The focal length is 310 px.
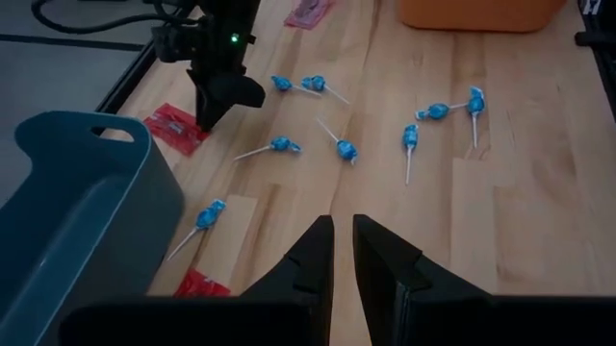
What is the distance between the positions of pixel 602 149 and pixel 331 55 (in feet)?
1.29

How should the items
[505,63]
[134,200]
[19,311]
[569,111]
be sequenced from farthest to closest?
[505,63] → [569,111] → [19,311] → [134,200]

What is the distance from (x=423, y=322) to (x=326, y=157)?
37.1cm

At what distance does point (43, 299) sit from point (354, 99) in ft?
1.54

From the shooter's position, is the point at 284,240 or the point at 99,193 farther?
the point at 99,193

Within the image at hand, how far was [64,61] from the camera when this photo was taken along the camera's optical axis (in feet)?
6.72

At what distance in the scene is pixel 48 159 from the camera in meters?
0.37

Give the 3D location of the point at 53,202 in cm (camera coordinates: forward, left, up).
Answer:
(38.8, 32.3, -3.4)

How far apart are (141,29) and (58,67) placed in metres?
0.58

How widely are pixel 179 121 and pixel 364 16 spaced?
0.38 metres

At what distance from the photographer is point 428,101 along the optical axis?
450 millimetres

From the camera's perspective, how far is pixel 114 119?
1.102 ft

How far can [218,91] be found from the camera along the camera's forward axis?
0.36 m

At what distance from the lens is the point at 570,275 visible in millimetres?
310

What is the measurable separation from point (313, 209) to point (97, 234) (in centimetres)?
27.8

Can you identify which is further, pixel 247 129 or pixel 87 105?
pixel 87 105

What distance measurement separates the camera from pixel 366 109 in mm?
455

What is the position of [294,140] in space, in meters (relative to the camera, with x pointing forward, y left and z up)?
(0.440, 0.022, 0.049)

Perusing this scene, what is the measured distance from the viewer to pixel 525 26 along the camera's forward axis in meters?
0.49

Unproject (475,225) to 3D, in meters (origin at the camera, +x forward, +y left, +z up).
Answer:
(0.348, -0.186, -0.056)

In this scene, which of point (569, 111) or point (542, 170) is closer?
point (542, 170)

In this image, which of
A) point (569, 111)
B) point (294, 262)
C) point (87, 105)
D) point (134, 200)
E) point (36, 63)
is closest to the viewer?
point (294, 262)

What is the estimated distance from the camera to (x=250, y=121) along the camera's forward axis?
1.535 feet
